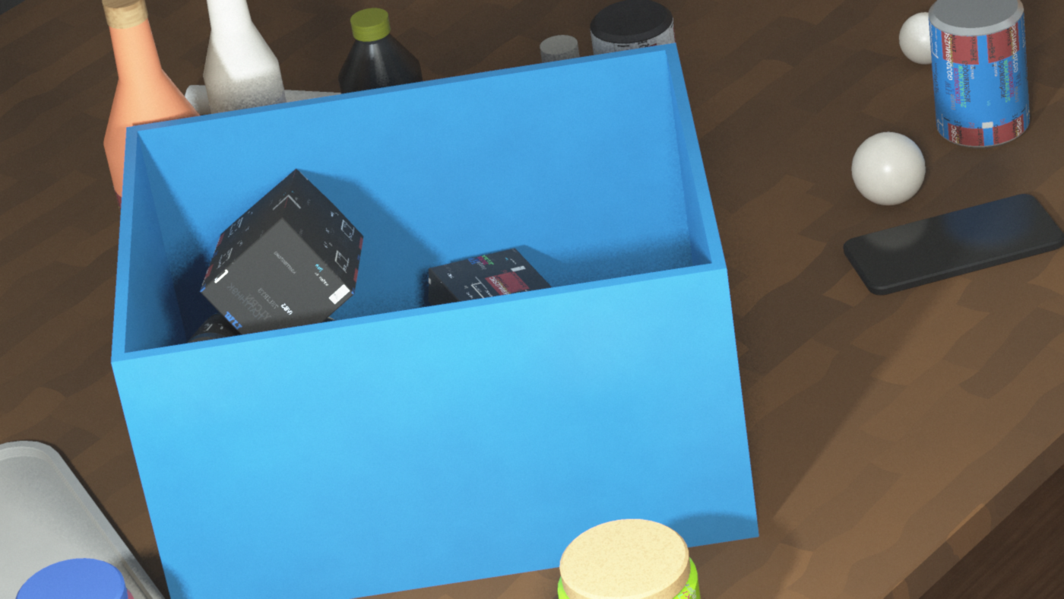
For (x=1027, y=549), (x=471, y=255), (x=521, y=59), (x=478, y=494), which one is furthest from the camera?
(x=1027, y=549)

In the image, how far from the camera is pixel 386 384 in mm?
2107

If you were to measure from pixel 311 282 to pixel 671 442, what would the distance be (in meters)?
0.268

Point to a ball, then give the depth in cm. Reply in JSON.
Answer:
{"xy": [888, 169], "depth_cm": 247.9}

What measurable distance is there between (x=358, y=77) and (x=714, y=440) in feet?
1.778

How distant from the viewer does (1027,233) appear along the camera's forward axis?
96.21 inches

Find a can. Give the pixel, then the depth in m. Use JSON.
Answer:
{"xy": [979, 71], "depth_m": 2.523}

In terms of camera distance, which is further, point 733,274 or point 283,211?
point 733,274

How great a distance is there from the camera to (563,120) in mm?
2346

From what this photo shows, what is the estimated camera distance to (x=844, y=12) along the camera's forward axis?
9.110 ft

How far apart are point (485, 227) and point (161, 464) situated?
1.220ft

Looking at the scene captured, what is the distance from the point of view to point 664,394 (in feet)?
6.980

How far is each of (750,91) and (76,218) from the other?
1.859ft

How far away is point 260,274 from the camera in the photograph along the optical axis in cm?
219.0

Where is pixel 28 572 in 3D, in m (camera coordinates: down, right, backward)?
(0.191, -0.353, -2.271)

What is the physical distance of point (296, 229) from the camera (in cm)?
219.3

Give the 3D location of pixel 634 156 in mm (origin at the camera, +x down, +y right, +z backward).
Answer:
(-104, 75, -2367)

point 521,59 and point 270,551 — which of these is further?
point 521,59

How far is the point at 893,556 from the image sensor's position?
2162 millimetres
